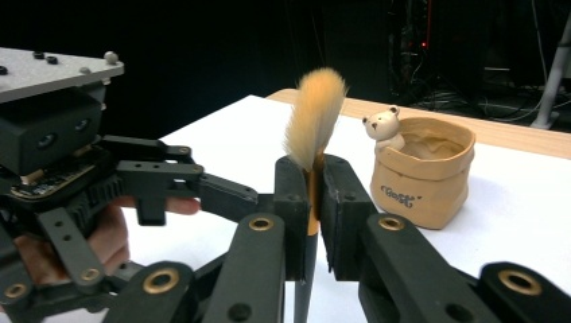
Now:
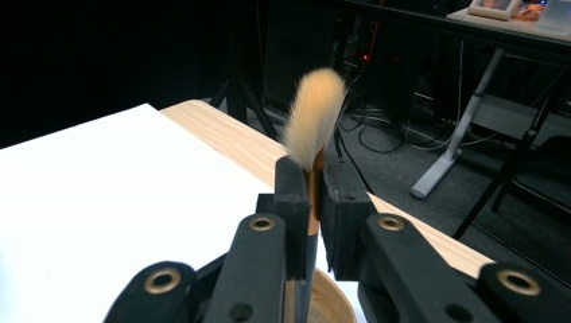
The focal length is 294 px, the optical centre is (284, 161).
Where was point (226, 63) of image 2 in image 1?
[292, 77]
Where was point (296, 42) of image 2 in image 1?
[353, 43]
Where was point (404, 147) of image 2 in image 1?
[485, 122]
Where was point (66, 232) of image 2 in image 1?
[228, 167]
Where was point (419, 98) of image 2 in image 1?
[492, 73]
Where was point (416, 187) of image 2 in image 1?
hidden
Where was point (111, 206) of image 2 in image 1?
[252, 151]
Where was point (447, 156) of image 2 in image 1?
[541, 121]
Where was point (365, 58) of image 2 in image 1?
[424, 45]
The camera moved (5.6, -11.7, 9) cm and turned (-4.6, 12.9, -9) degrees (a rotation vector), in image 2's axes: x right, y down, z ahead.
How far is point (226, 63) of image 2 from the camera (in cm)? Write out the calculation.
Same point in image 1: (292, 77)
Lens distortion: small
With the camera's turn undone = (292, 77) rotated by (4.6, -12.9, 9) degrees = (240, 46)
Disparity in y = 46 - 63 = -17 px
Pixels from centre = 46 - 161 = -115 px
Depth = (focal length × move down - pixels from centre × move ahead) / disparity = (294 × (-11.7) - (-115) × 9) / (-17) = (-3439.8 - (-1035)) / (-17) = -2404.8 / (-17) = 141.5 cm
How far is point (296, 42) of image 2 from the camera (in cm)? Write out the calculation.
Same point in image 1: (353, 43)
Lens distortion: small
With the camera's turn undone = (353, 43) rotated by (4.6, -12.9, 9) degrees = (306, 27)
Disparity in y = 27 - 42 = -15 px
Pixels from centre = 27 - 161 = -134 px
Depth = (focal length × move down - pixels from centre × move ahead) / disparity = (294 × (-11.7) - (-134) × 9) / (-15) = (-3439.8 - (-1206)) / (-15) = -2233.8 / (-15) = 148.9 cm
